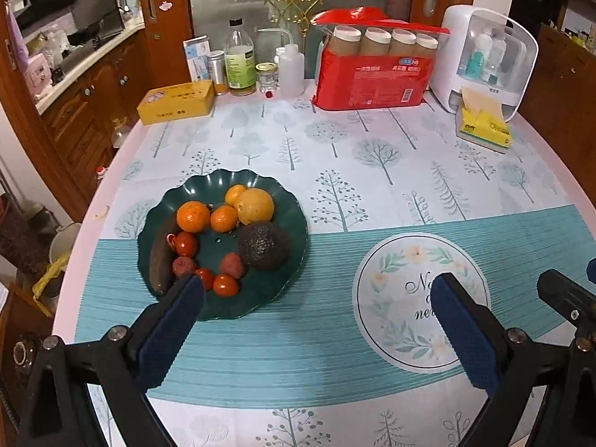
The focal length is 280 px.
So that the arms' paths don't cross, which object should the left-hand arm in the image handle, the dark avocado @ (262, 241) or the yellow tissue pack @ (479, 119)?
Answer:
the dark avocado
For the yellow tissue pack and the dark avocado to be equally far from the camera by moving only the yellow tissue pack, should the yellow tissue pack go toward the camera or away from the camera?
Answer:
toward the camera
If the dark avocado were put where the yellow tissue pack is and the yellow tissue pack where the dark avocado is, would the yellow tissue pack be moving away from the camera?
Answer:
no
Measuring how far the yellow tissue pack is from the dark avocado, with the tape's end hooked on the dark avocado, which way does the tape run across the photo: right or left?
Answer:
right
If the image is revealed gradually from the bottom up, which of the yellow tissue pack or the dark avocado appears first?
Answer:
the dark avocado
